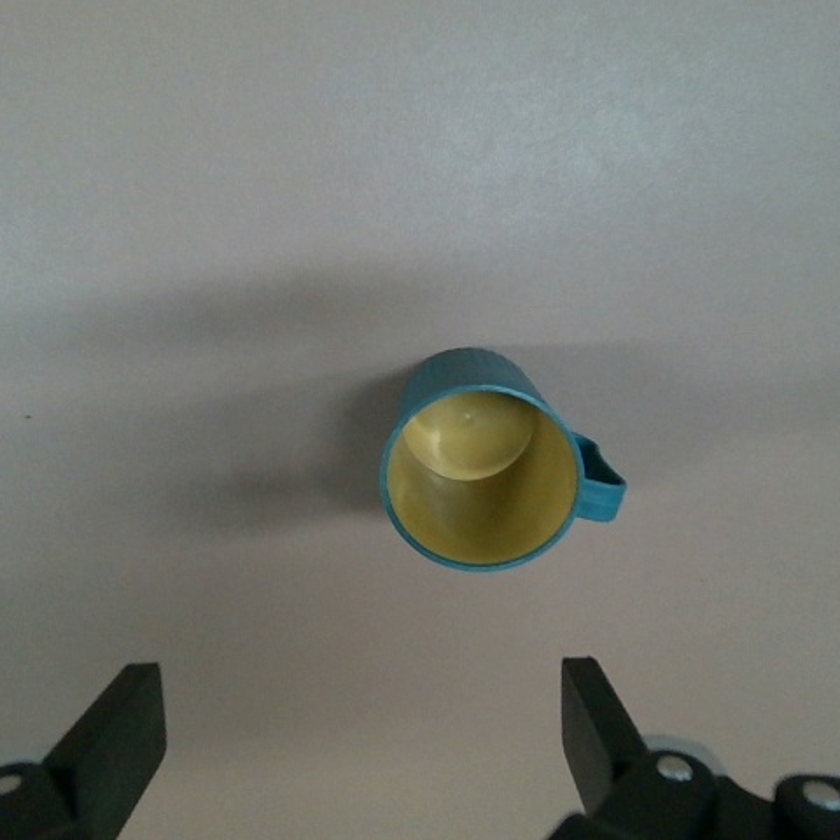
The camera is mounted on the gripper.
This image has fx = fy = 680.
(1) For the fingertips, which is closer: the handle at pixel (602, 485) or the cup at pixel (485, 476)?
Solution: the handle
